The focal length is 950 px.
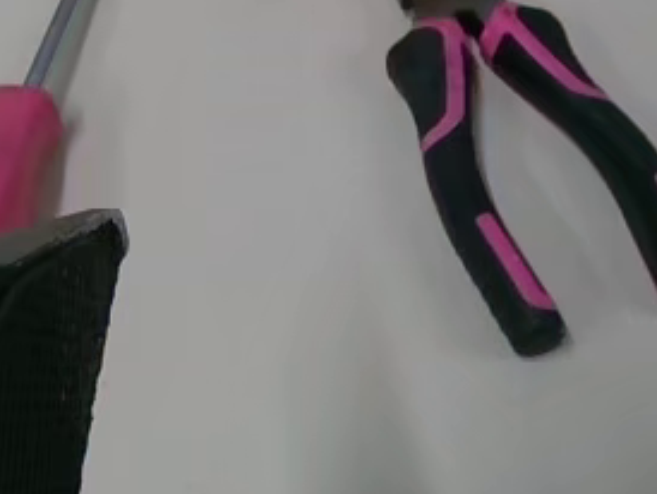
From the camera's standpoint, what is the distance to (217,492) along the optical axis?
19.3 cm

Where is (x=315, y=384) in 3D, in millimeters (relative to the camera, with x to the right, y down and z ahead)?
(-3, 29, 207)

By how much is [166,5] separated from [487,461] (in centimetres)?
17.1

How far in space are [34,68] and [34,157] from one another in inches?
1.65

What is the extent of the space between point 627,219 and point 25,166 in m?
0.145

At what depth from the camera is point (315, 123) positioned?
0.833 feet

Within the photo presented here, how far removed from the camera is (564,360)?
8.15 inches

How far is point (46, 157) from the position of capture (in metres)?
0.242

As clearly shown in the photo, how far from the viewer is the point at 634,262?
22.1 centimetres

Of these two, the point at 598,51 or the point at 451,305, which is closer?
the point at 451,305

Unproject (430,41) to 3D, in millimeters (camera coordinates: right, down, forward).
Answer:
(27, -54, 244)

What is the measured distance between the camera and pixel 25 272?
0.077m

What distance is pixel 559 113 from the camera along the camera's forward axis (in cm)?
23.8

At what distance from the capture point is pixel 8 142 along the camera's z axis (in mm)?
231

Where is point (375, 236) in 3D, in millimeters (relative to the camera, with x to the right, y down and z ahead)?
(11, -3, 229)

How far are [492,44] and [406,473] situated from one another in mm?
116

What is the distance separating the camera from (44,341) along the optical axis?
0.080 meters

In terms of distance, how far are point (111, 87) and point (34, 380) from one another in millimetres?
201

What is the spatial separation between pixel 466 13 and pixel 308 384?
11.3cm
